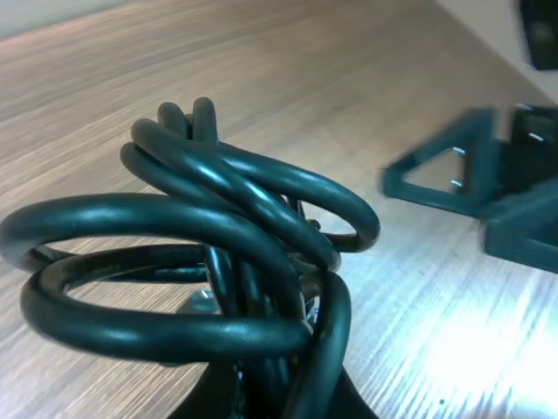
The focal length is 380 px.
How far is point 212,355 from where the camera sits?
0.06 m

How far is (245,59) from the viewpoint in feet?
1.65

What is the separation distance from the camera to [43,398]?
0.892 feet

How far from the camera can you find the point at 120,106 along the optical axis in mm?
407

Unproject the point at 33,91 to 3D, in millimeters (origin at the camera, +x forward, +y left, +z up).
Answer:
(382, 252, 121)

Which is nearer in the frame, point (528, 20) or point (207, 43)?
point (528, 20)

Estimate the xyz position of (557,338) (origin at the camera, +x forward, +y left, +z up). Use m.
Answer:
(0.453, -0.337, -0.156)

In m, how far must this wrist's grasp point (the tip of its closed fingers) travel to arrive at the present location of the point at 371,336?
0.31

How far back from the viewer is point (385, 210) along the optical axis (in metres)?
0.46

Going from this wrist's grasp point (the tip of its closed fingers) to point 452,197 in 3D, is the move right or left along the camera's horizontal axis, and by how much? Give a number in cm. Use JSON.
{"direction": "right", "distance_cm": 10.3}

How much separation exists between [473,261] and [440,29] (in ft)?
1.54

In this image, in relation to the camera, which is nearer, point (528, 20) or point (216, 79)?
point (528, 20)

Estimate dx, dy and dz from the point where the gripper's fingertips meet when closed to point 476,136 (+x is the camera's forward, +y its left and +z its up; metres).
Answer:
(0.118, -0.113, 0.075)

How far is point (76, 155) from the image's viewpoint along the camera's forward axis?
14.41 inches

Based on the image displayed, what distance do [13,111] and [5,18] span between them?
11.2 cm

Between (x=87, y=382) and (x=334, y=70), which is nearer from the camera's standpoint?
(x=87, y=382)

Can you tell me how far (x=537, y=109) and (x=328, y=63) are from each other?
392 millimetres

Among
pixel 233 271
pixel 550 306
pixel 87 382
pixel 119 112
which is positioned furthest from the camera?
pixel 550 306

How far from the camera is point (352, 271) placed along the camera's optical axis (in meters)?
0.40

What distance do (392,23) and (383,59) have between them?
4.34 inches

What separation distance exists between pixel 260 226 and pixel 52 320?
3.9cm

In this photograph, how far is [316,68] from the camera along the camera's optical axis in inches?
21.31

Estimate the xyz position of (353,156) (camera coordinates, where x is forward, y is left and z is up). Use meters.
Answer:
(0.483, -0.096, 0.067)

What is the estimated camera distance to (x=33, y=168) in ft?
1.14

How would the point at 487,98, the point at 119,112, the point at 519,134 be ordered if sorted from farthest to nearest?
1. the point at 487,98
2. the point at 119,112
3. the point at 519,134

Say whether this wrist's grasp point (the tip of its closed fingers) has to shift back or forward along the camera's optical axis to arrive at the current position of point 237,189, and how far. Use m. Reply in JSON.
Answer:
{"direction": "back", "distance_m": 0.023}
